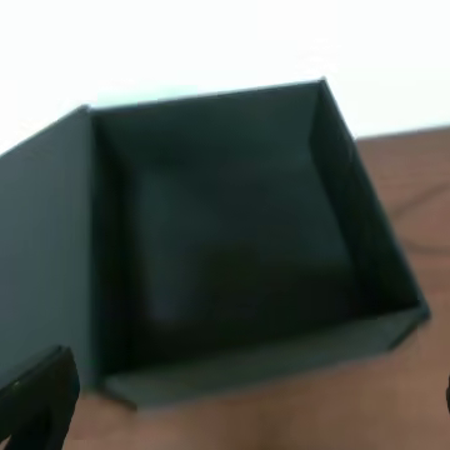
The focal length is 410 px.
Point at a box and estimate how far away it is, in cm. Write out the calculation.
Location: (166, 241)
Edges: (116, 108), (148, 405)
Span in the image = sqrt((148 - 116)^2 + (405 - 108)^2) = 299 px
Physical span: about 21.9 cm
Depth = focal length * physical span / span in the image = 410 * 21.9 / 299 = 30.0 cm
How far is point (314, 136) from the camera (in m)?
0.367
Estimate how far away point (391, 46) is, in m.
0.333
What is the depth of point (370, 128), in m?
0.403
